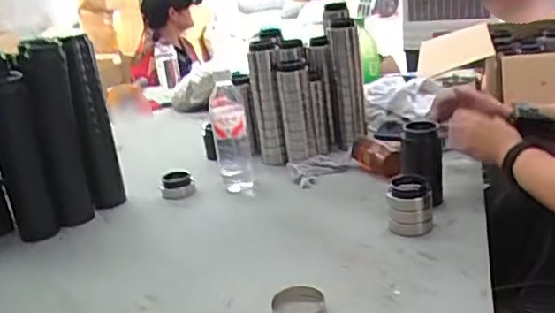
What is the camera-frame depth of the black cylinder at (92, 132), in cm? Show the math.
Edge pixels: (73, 36), (111, 208)
Actual span across the line of sight ≈ 32.3 cm
Apparent span = √((111 - 73)² + (208 - 36)²) = 176 px
Focal length ≈ 570 px
Depth = focal length · actual span / apparent span = 570 · 32.3 / 176 = 104.6 cm
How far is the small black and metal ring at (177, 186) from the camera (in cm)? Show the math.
Edge pixels: (159, 186), (195, 186)
Actual span across the line of sight ≈ 7.1 cm
Apparent span = 195 - 159 = 36 px
Depth = focal length · actual span / apparent span = 570 · 7.1 / 36 = 112.4 cm
